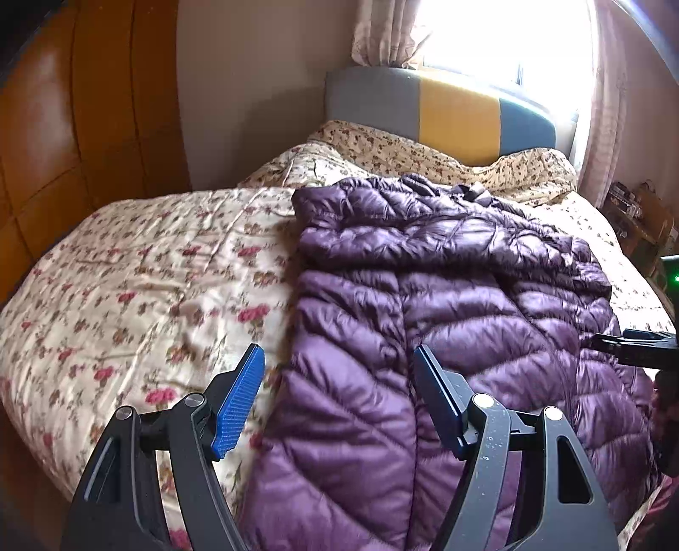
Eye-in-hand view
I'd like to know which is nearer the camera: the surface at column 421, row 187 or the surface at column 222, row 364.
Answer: the surface at column 222, row 364
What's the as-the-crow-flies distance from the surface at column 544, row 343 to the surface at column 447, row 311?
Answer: approx. 4.0 inches
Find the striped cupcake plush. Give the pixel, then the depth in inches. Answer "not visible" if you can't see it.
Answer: not visible
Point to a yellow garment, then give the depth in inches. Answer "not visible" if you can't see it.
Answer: not visible
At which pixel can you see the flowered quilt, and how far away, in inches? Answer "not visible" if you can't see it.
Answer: column 140, row 279, 10.9 inches
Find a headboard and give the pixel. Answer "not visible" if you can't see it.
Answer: column 441, row 110
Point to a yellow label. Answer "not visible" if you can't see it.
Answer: not visible
